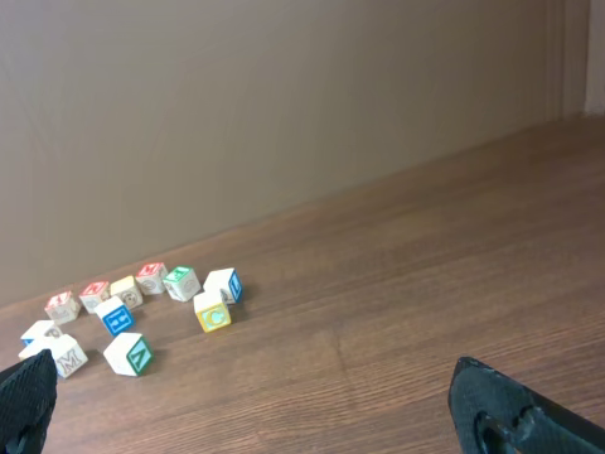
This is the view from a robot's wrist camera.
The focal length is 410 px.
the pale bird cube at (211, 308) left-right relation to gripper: left
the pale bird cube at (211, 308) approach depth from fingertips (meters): 0.28
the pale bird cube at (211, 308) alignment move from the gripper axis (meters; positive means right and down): (-0.05, 0.18)
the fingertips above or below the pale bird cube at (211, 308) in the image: below
